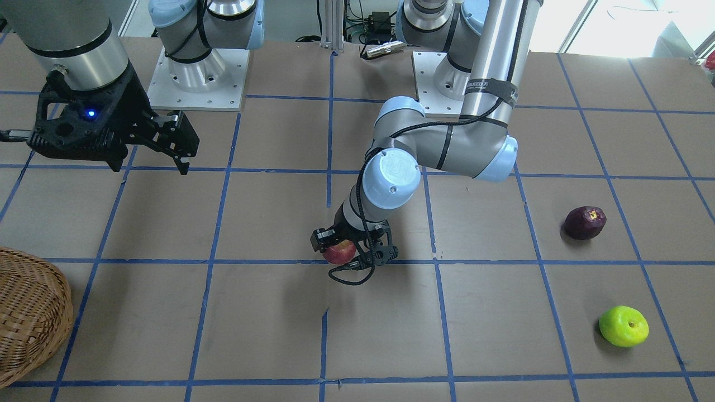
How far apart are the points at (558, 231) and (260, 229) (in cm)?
69.5
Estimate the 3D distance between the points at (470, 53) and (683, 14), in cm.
236.4
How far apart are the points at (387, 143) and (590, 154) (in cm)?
74.3
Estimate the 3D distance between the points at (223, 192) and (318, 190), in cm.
22.7
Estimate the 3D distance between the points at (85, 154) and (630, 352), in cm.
97.0
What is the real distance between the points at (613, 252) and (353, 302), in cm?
61.3
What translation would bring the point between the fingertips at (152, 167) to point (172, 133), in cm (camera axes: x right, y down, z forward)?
6.6, -3.4, -7.8
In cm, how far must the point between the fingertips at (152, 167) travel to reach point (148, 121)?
10.8
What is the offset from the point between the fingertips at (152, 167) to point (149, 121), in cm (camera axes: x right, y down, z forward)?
4.4, -4.6, -8.8
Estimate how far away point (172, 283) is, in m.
0.812
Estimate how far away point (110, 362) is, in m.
0.734
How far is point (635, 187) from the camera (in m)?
0.987
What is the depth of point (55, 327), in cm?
70.0
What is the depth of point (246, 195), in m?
0.930
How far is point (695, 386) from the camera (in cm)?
76.2
